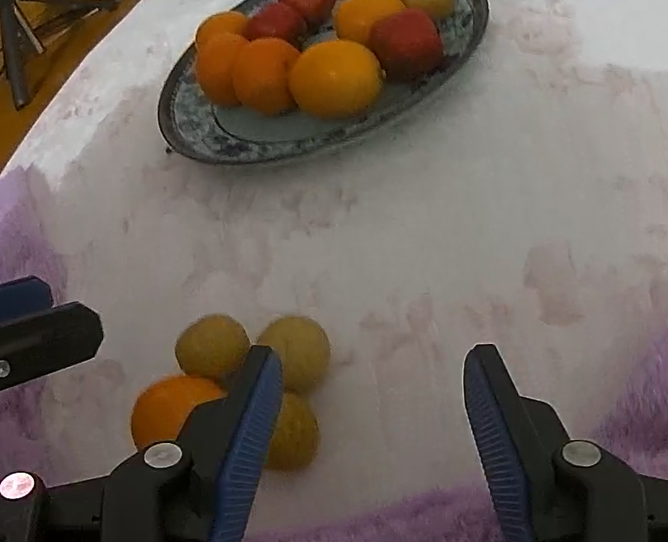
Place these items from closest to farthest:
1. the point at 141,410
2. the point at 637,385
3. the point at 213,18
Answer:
the point at 637,385 → the point at 141,410 → the point at 213,18

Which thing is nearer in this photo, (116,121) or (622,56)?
(622,56)

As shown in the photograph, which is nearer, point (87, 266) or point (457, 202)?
point (457, 202)

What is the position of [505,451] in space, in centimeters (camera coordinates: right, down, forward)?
(3.0, 3.3, 8.4)

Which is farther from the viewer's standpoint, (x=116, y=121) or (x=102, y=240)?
(x=116, y=121)

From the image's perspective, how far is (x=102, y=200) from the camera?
0.843ft

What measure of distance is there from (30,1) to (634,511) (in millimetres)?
608

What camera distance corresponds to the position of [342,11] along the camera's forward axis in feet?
0.72

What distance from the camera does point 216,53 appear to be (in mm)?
228

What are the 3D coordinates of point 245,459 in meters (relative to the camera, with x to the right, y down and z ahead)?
(-0.016, 0.034, 0.087)

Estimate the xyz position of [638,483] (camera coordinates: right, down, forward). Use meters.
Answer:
(0.048, 0.035, 0.066)

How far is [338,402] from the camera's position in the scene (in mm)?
155

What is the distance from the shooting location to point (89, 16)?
1.629 feet

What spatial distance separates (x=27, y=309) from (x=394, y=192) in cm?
15.7

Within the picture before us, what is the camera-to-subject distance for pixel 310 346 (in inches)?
5.87

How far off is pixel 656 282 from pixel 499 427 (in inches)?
3.39

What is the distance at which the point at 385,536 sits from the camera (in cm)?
10.8

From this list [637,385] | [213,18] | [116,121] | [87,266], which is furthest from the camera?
[116,121]

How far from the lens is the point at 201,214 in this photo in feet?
0.73

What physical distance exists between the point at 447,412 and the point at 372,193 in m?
0.09

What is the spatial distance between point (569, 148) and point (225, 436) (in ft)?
0.52

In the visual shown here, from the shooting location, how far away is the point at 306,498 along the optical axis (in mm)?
143

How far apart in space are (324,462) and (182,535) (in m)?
0.09
